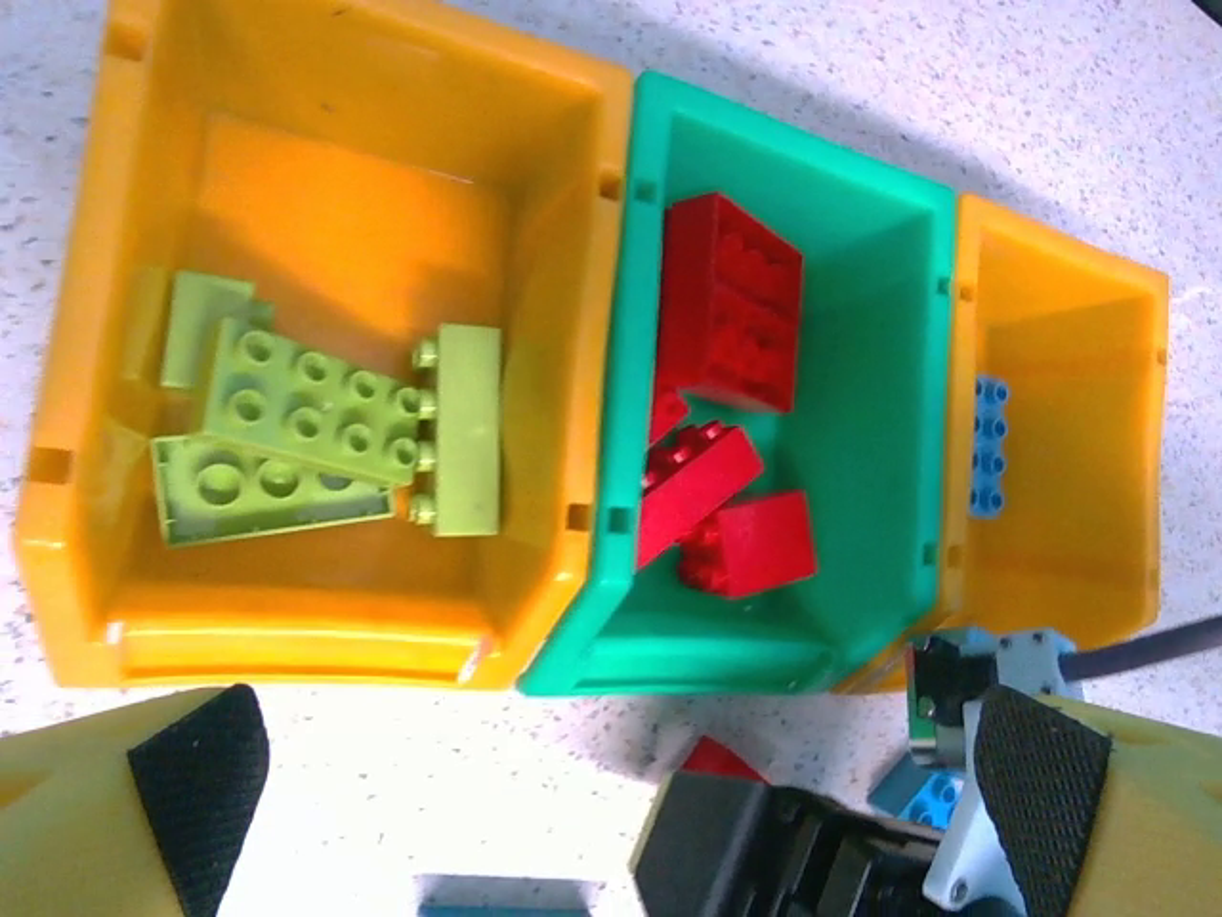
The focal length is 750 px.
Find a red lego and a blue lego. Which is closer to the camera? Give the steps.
Red lego: pixel (732, 276), depth ~ 25.8 cm
Blue lego: pixel (986, 505), depth ~ 32.7 cm
Depths: 25.8 < 32.7
Closer: red lego
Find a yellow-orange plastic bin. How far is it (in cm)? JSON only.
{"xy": [401, 163], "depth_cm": 24.9}
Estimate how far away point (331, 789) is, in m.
0.237
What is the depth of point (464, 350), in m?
0.225
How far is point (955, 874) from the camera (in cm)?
18.7
